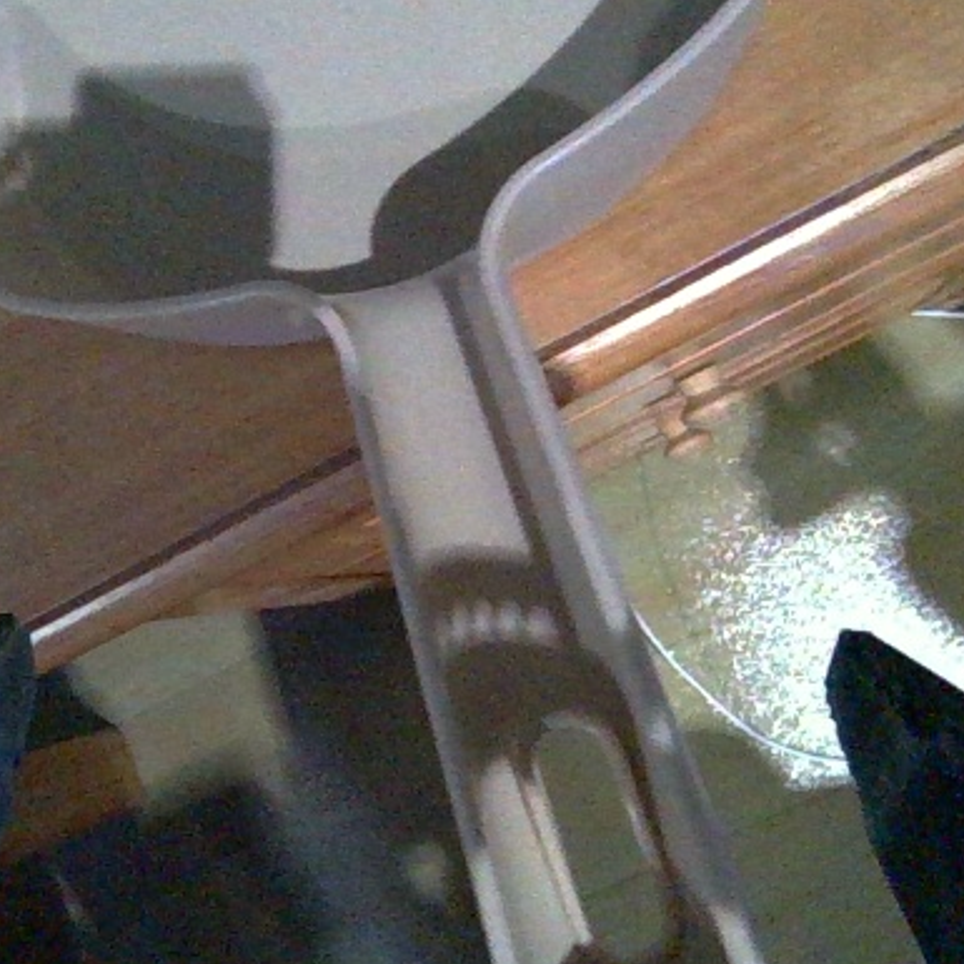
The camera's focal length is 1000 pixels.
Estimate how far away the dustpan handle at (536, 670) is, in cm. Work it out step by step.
True size ~ 3.0 cm
Opposite edges: (430, 705), (639, 637)
Apparent size = sqrt((639 - 430)**2 + (705 - 637)**2) = 220 px
Depth = focal length * true size / apparent size = 1000 * 3.0 / 220 = 13.6 cm
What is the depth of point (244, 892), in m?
0.729
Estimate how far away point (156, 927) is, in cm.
74.7
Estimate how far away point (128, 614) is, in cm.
26.1
